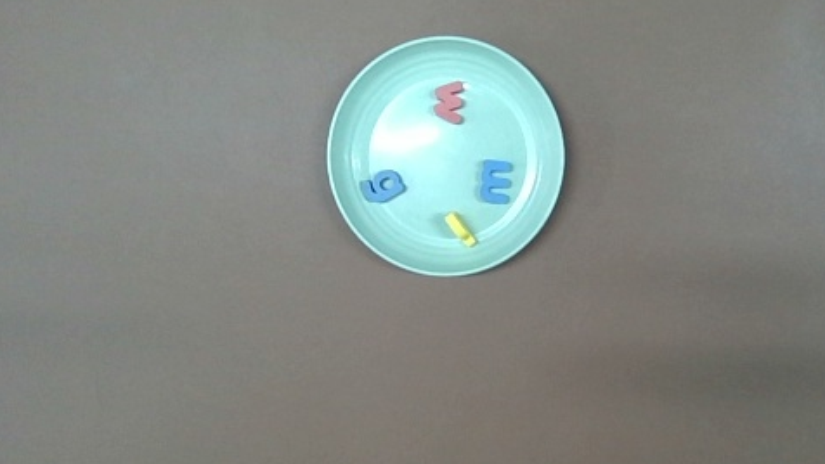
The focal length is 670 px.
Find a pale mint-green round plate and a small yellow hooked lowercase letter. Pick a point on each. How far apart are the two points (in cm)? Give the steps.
Pale mint-green round plate: at (444, 144), depth ~ 58.1 cm
Small yellow hooked lowercase letter: at (451, 219), depth ~ 58.1 cm
Difference in the image plane ~ 6.5 cm
Depth difference = 58.1 - 58.1 = 0.0 cm
Total distance = sqrt(difference in the image plane**2 + depth difference**2) = sqrt(6.5**2 + 0.0**2) = 6.5 cm
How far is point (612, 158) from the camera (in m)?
0.583
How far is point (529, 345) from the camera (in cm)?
60.7
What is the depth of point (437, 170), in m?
0.584
